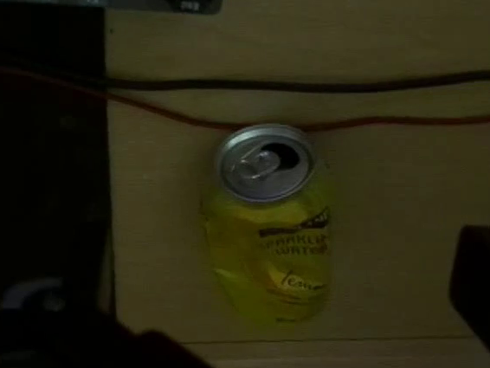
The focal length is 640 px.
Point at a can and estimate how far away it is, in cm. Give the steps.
Position in the image: (270, 257)
Opposite edges: (199, 224), (332, 224)
Span in pixels = 332 - 199 = 133 px
Actual span ~ 7.2 cm
Distance = focal length * actual span / span in pixels = 640 * 7.2 / 133 = 34.6 cm
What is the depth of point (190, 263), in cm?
44.0
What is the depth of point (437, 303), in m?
0.488
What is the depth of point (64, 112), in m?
0.336
